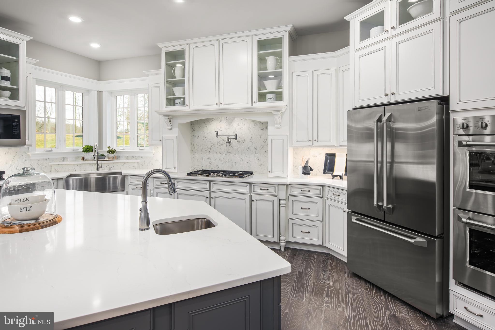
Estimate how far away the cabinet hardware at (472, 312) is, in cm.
193.1
